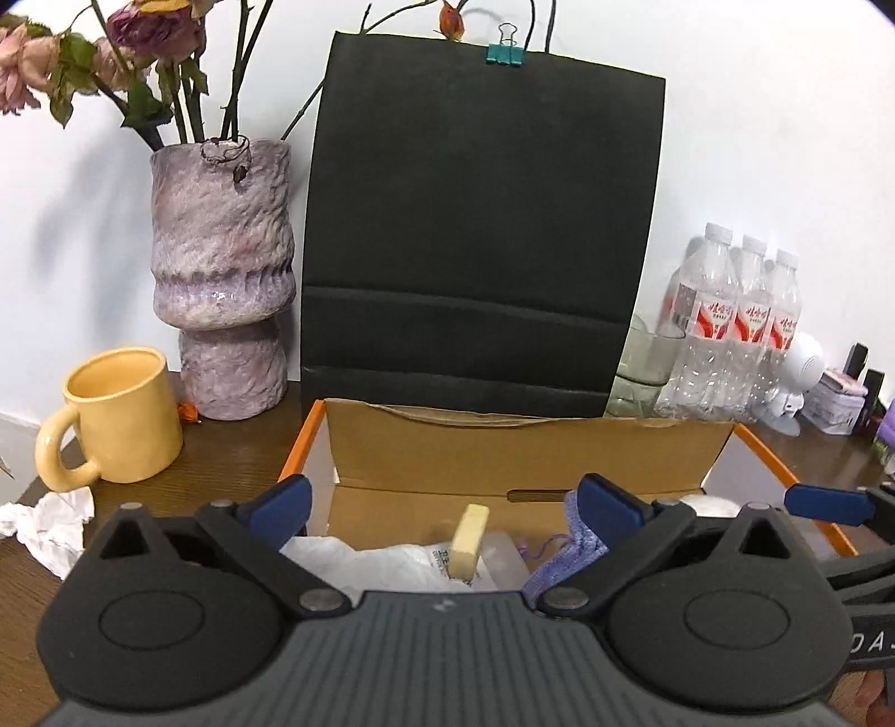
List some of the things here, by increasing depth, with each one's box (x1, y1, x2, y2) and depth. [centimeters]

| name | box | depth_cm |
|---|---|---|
| crumpled white tissue | [280, 536, 473, 605] | 15.2 |
| yellow mug | [35, 347, 182, 492] | 22.7 |
| purple ceramic vase | [151, 140, 296, 420] | 26.9 |
| black paper bag | [301, 34, 665, 417] | 28.5 |
| cardboard box | [281, 399, 795, 549] | 28.5 |
| clear plastic bottle | [671, 223, 738, 418] | 36.8 |
| clear glass cup | [606, 315, 685, 418] | 36.9 |
| clear plastic bottle | [750, 249, 803, 416] | 37.5 |
| clear plastic bottle | [716, 235, 772, 419] | 38.0 |
| white small fan | [759, 332, 826, 436] | 38.9 |

